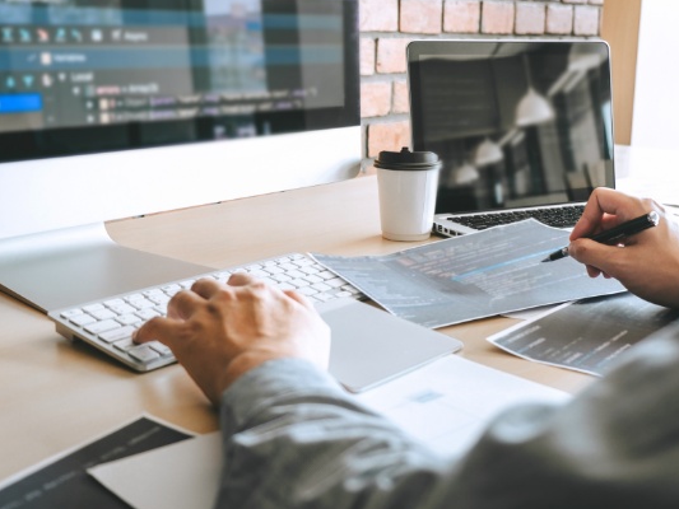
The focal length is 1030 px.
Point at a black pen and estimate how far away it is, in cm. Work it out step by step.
Pixel: (614, 233)
Edges: (540, 261), (659, 216)
Apparent size = √((659 − 540)² + (261 − 216)²) = 127 px
Physical size ≈ 11.3 cm
Distance = focal length × physical size / apparent size = 1030 × 11.3 / 127 = 91.6 cm
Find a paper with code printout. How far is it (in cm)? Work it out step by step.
Pixel: (471, 276)
Edges: (319, 261), (617, 281)
Apparent size = √((617 − 319)² + (281 − 261)²) = 299 px
Physical size ≈ 27.4 cm
Distance = focal length × physical size / apparent size = 1030 × 27.4 / 299 = 94.4 cm
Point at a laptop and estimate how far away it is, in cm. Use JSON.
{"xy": [519, 131], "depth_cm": 125.4}
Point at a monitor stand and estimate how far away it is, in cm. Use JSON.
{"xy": [73, 266], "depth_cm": 95.8}
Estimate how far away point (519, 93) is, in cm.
126.5
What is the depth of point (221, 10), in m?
0.83
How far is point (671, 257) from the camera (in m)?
0.89
